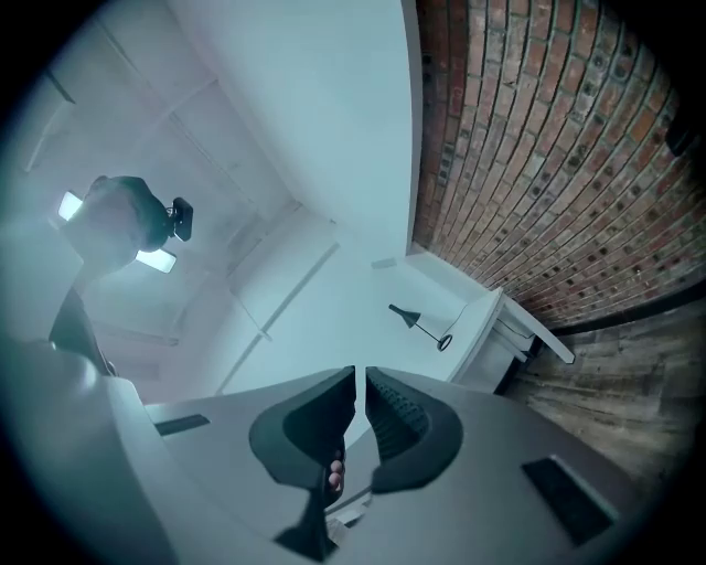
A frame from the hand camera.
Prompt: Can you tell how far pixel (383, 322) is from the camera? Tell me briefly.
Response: Estimated at 1.33 m.

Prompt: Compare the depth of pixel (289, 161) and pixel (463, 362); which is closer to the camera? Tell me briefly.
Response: Pixel (463, 362) is closer.

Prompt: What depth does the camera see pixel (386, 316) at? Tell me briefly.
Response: Looks like 1.35 m.

